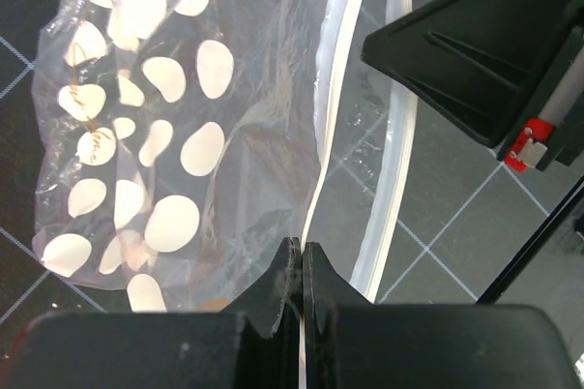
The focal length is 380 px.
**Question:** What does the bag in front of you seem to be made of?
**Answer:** It seems to be made of thin, clear plastic.

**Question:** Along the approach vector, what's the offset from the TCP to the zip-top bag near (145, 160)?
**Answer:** around 11.7 cm

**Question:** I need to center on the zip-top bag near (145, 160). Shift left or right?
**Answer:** left

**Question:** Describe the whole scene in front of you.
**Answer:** A clear plastic bag with pale rounded spots lies over a dark surface marked with a grid of light lines. My dark gripper fingers come up from the bottom edge and meet at the pale strip along the bag's opening. On the right, a black pointed part with a red piece reaches into view.

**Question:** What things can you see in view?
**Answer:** I can see a clear bag with pale spots, dark gripper fingers, a black part with a red piece on it, a thin black rod or cable, and a dark surface with a grid of pale lines.

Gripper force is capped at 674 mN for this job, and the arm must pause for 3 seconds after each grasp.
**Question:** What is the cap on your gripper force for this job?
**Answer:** My gripper force is capped at 674 mN.

